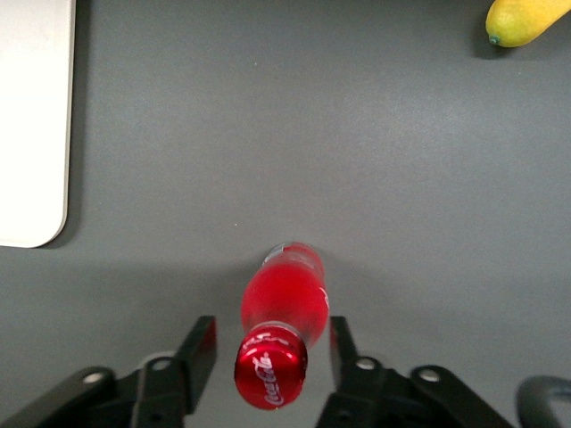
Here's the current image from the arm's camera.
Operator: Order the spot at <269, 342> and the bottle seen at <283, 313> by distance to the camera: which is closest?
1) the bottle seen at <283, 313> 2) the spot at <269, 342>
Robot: 2) the spot at <269, 342>
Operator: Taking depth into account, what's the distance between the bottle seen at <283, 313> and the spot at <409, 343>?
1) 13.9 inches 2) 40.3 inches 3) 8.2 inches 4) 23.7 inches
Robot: 3) 8.2 inches
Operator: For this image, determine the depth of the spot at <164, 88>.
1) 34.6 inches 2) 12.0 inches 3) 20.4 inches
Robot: 2) 12.0 inches
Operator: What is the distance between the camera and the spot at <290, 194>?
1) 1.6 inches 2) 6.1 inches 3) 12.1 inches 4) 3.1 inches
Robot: 3) 12.1 inches
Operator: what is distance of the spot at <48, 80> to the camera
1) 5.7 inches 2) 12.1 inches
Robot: 2) 12.1 inches
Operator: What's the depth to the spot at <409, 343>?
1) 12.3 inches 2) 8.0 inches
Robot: 1) 12.3 inches
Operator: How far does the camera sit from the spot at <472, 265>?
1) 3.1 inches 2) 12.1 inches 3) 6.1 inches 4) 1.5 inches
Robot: 2) 12.1 inches
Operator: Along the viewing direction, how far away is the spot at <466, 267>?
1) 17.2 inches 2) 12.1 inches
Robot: 2) 12.1 inches
